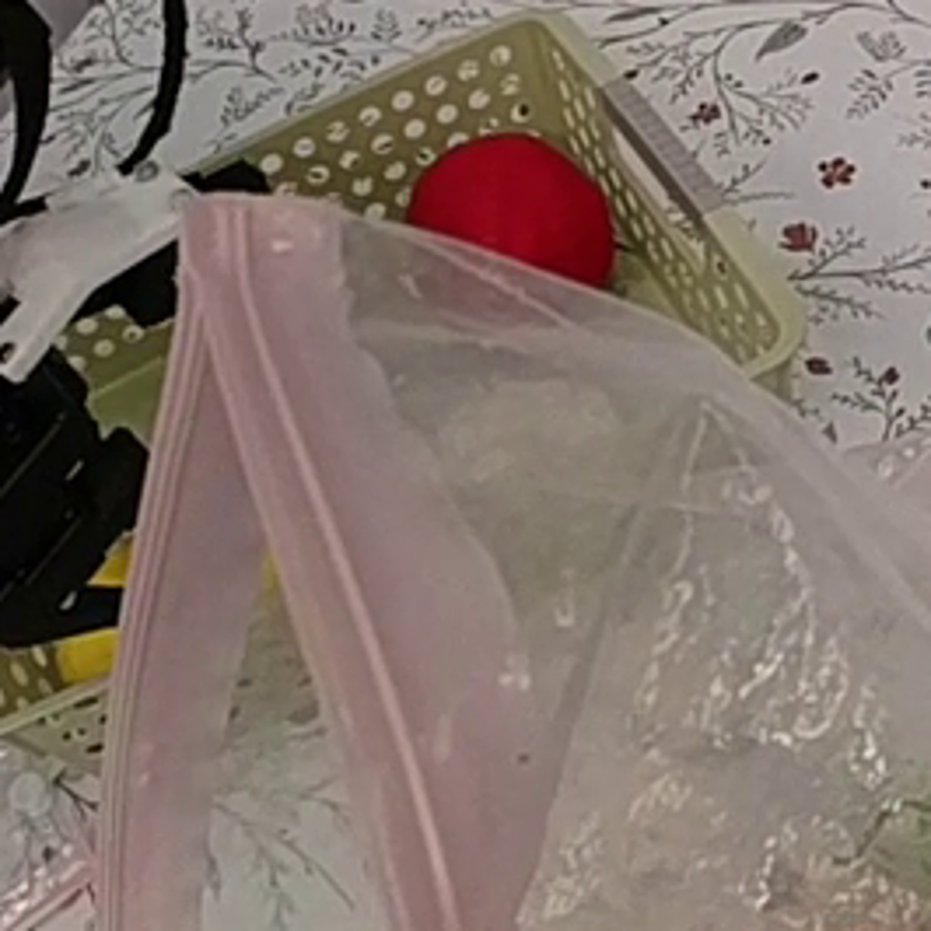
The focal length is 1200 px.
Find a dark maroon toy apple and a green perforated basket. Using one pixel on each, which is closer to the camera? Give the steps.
Dark maroon toy apple: at (509, 197), depth ≈ 42.1 cm
Green perforated basket: at (533, 75), depth ≈ 48.3 cm
Comparison: 42.1 < 48.3
Answer: dark maroon toy apple
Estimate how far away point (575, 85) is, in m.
0.451
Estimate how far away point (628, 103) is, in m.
0.416
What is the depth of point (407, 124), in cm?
48.3
